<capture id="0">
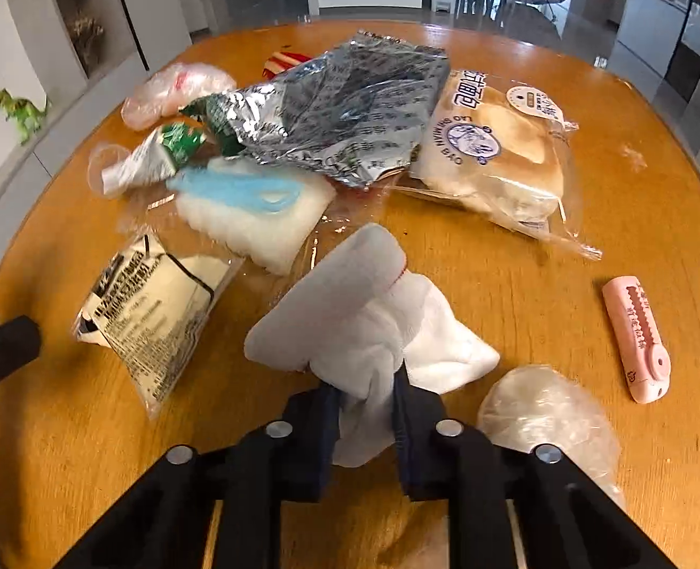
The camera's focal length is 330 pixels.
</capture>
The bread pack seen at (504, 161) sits 12.8 centimeters from the camera.
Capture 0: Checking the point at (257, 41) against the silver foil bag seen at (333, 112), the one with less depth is the silver foil bag seen at (333, 112).
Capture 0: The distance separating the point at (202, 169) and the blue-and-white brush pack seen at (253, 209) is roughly 5.6 centimeters.
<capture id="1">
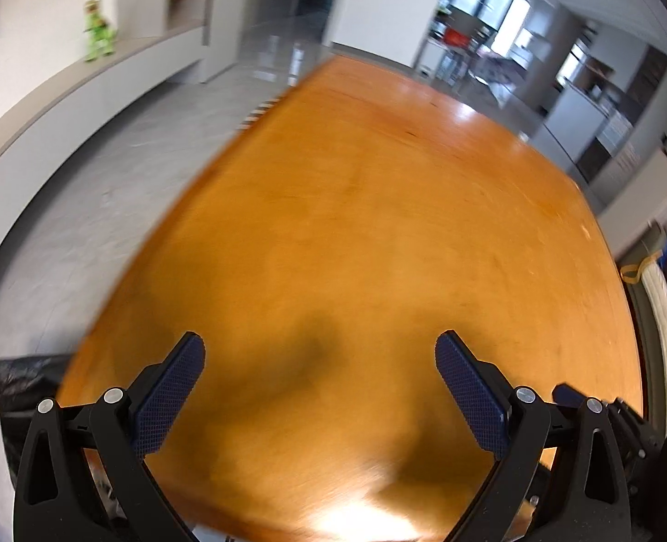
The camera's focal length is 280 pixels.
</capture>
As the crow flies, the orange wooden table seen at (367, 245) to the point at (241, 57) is 189.2 centimeters.
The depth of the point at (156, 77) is 74.1 centimeters.
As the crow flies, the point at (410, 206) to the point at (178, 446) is 25.4 centimeters.
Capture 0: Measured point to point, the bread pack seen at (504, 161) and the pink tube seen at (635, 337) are 10.6 centimeters apart.
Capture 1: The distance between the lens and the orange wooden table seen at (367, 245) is 21.1 centimeters.
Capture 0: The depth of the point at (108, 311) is 11.9 centimeters.
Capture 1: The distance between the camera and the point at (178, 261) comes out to 16.4 centimeters.
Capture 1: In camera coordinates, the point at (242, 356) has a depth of 14.7 centimeters.
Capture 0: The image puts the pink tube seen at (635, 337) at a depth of 11.0 centimeters.
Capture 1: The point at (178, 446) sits 11.0 centimeters from the camera.
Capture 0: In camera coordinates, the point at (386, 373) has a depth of 9.5 centimeters.
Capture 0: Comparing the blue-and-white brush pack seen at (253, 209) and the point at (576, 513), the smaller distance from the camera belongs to the point at (576, 513).
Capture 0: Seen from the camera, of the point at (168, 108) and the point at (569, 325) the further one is the point at (168, 108).
